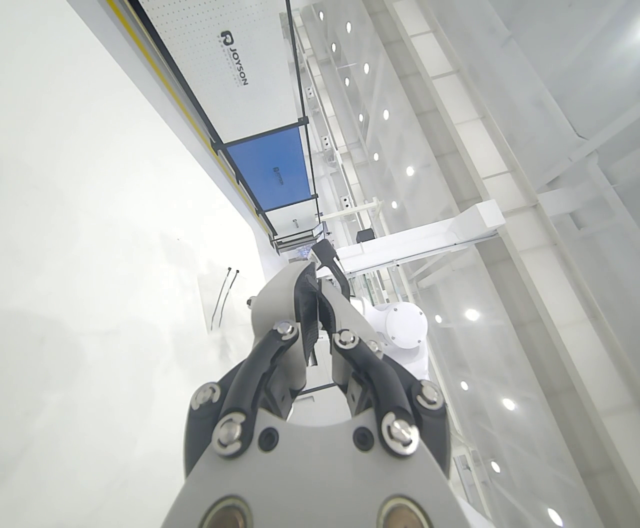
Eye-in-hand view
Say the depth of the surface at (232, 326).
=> 0.41 m
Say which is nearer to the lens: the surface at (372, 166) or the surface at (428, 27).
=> the surface at (428, 27)
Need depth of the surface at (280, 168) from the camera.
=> 2.54 m
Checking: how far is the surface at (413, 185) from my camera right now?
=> 4.09 m
